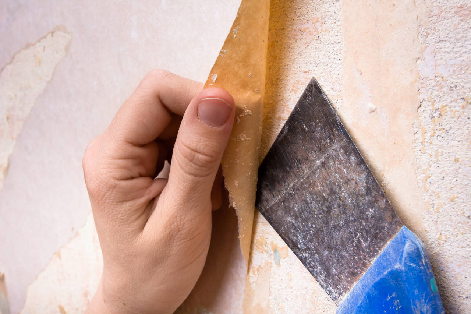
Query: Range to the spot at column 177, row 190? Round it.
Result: Approx. 24 cm
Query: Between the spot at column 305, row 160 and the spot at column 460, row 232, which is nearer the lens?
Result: The spot at column 460, row 232
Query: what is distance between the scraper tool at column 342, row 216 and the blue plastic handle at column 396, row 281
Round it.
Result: Approx. 4 cm
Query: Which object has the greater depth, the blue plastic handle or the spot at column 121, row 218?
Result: The spot at column 121, row 218
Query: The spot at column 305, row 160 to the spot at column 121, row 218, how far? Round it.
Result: Approx. 12 cm
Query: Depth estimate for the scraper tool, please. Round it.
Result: Approx. 23 cm
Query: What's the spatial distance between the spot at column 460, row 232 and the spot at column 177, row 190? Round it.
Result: Approx. 14 cm
